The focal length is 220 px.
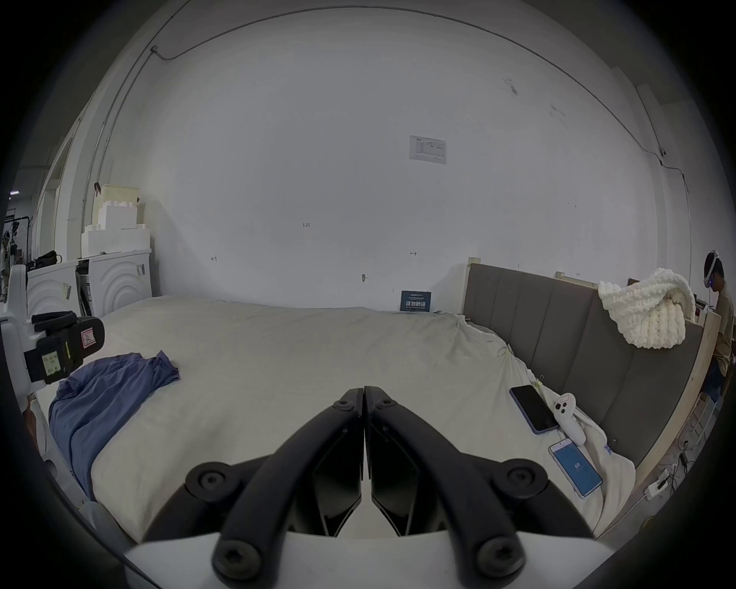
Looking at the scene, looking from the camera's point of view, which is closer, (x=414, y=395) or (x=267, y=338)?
(x=414, y=395)

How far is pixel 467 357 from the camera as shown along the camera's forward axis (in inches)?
25.82

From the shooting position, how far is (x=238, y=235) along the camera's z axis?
1.155 m

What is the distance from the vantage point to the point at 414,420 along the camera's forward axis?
7.3 cm

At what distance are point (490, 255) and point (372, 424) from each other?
4.535 ft

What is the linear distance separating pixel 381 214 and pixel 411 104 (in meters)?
0.772

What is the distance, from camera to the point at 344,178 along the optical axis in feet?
3.614

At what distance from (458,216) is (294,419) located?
4.094ft

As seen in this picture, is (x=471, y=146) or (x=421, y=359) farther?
(x=471, y=146)

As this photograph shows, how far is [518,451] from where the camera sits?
11.15 inches

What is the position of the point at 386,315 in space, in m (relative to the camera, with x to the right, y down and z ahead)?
(0.093, 0.104, 1.118)

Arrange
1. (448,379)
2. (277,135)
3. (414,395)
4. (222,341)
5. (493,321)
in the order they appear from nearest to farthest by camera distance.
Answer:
(414,395) → (448,379) → (222,341) → (493,321) → (277,135)

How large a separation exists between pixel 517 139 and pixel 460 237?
3.004ft

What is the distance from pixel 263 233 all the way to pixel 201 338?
73.0 centimetres

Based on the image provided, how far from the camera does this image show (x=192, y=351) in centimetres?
54.5

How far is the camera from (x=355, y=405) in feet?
0.281

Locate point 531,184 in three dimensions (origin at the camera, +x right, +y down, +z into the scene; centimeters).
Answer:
(111.7, -76.1, 109.3)

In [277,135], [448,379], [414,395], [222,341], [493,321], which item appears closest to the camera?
[414,395]

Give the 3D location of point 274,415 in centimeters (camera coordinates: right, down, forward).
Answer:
(-19.5, 25.2, 38.4)

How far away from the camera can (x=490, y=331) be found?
2.534 feet

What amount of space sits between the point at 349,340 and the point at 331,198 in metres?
0.792

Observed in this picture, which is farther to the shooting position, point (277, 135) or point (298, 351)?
point (277, 135)

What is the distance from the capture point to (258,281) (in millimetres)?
1214
